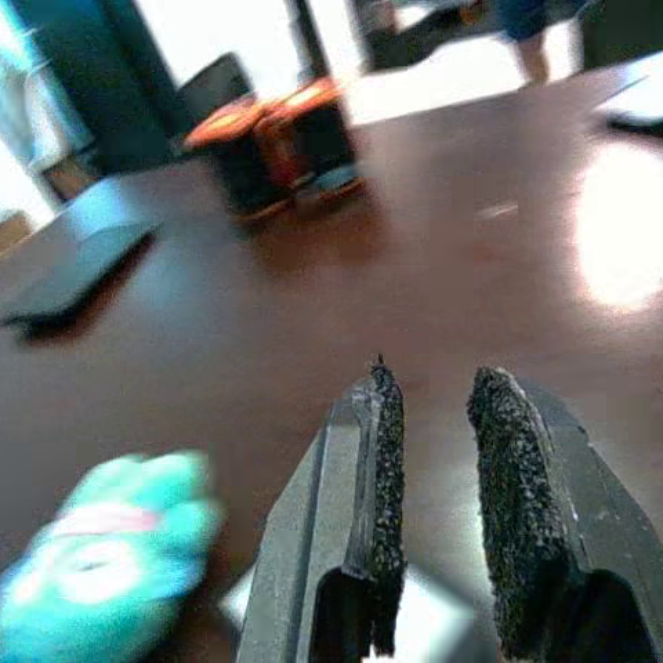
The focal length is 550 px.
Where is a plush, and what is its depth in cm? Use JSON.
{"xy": [102, 560], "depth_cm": 19.5}
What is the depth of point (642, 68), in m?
0.50
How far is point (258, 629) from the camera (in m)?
0.06
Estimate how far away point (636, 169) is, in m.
0.37
